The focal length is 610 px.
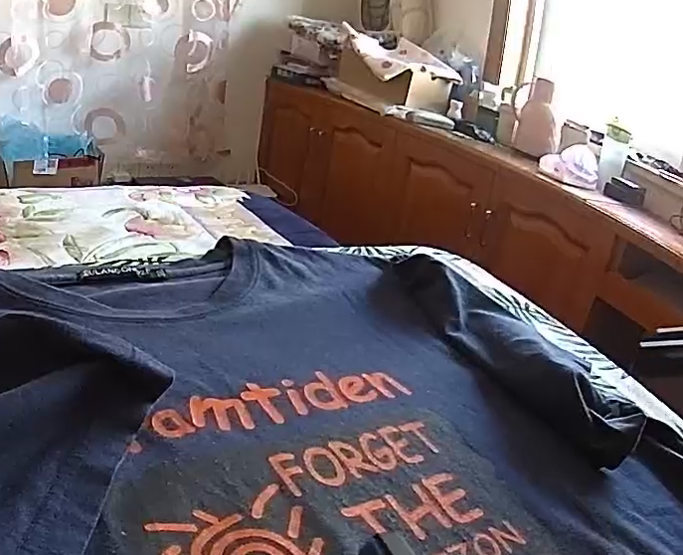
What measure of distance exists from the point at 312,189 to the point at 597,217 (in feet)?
3.46

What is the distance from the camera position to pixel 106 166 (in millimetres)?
1971

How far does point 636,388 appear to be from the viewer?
0.42 metres

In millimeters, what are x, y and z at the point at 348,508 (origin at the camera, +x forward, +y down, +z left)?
(239, 92, -6)

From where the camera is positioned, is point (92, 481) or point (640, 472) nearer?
point (92, 481)

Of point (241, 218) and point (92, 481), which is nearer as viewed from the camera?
point (92, 481)

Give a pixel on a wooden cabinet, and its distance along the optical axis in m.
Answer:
(460, 182), 1.615 m

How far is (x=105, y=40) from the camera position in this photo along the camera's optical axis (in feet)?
6.00

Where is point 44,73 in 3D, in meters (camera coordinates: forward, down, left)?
(1.752, -0.698, 0.899)

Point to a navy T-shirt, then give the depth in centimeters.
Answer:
(63, 512), 19.0 centimeters

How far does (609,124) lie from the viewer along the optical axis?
1.60 meters

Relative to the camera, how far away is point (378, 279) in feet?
1.53

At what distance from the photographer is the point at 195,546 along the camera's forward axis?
0.20 m

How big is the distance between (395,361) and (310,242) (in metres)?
0.97

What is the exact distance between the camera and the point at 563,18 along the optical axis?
181.5 centimetres

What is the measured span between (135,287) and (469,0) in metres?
2.00

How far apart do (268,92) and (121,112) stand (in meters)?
0.57

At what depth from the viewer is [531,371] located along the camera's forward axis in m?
0.36
